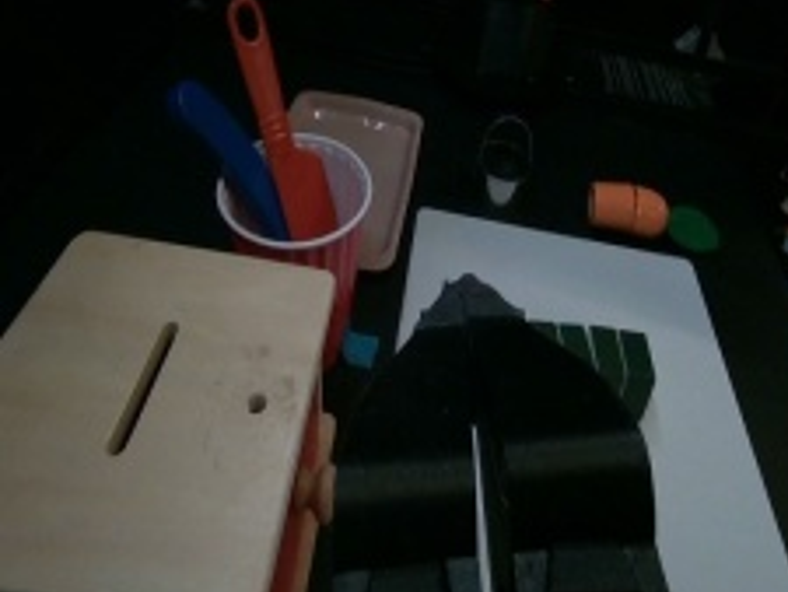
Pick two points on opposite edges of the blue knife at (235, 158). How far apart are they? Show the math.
Physical size ≈ 2.6 cm
Edge pixels: (223, 168), (253, 145)
Size in pixels = √((253 - 223)² + (168 - 145)²) = 38 px
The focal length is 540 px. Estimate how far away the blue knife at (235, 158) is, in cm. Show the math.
Depth = focal length · physical size / size in pixels = 540 · 2.6 / 38 = 36.9 cm
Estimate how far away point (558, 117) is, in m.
0.72
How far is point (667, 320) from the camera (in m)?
0.51
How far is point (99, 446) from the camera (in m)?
0.23
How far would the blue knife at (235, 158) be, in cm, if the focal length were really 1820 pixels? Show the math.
Depth = focal length · physical size / size in pixels = 1820 · 2.6 / 38 = 124.5 cm
